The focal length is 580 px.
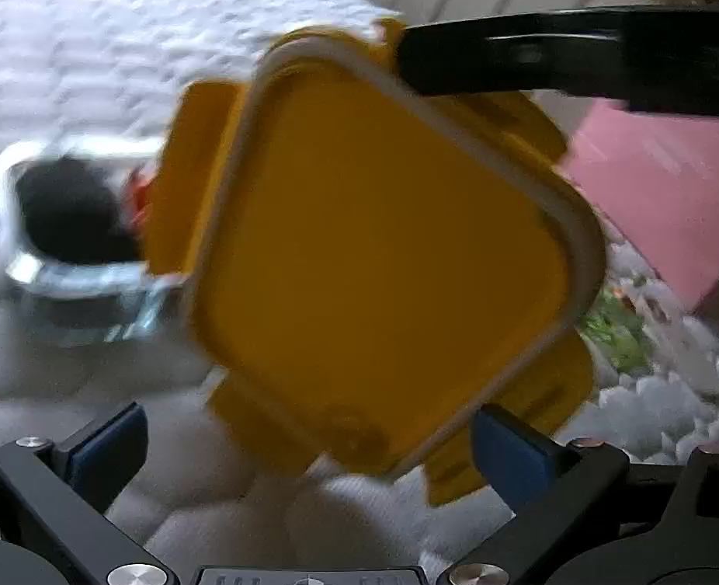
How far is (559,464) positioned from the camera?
0.341 ft

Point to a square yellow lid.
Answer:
(385, 255)

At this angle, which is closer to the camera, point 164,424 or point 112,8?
point 164,424

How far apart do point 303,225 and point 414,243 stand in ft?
0.123

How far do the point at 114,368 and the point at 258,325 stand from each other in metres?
0.122

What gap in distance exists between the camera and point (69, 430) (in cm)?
24.4

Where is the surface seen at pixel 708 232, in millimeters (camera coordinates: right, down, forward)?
(455, -71, 652)

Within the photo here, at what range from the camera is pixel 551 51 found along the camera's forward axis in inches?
3.89

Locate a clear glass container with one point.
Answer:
(73, 294)

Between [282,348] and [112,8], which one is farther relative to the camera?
[112,8]

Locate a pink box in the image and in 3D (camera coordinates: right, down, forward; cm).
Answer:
(688,200), at (44.1, -11.6, 67.8)

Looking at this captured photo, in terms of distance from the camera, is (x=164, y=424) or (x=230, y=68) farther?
(x=230, y=68)

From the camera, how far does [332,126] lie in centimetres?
16.4

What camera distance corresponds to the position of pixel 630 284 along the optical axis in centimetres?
64.2

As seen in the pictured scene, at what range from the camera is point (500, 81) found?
0.115 m

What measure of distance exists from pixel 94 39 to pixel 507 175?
63.1 centimetres

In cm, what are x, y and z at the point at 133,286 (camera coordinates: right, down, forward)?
(-11.0, -0.3, 26.9)

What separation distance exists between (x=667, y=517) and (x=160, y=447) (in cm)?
23.8

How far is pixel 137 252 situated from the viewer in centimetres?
29.4

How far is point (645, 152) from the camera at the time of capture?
0.737 m
